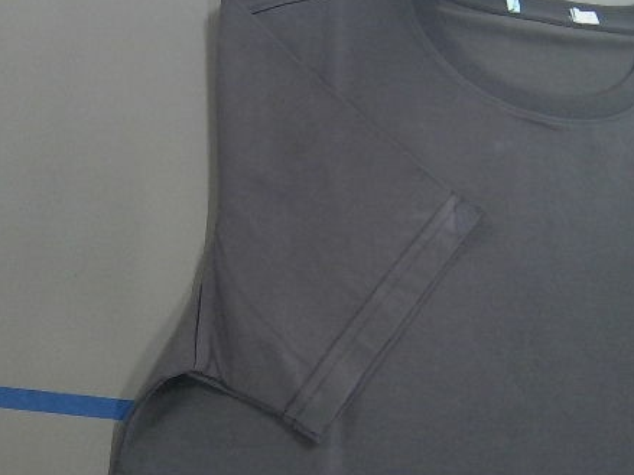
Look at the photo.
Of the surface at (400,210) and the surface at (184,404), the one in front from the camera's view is the surface at (184,404).
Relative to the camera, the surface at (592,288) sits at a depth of 415 mm.
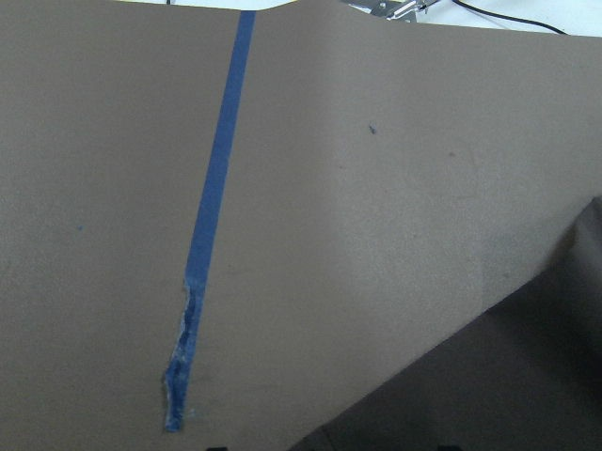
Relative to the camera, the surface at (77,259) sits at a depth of 190 mm.
